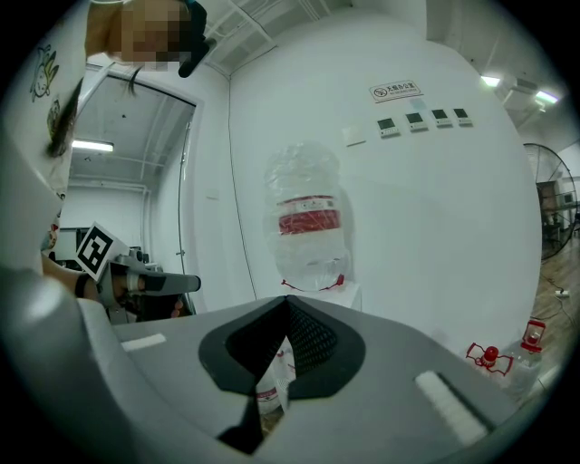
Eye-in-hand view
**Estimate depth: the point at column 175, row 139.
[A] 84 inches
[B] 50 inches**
A

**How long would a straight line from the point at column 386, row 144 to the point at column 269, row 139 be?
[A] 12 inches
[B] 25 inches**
B

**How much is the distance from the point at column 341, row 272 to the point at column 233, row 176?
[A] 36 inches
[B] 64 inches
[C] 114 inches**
A

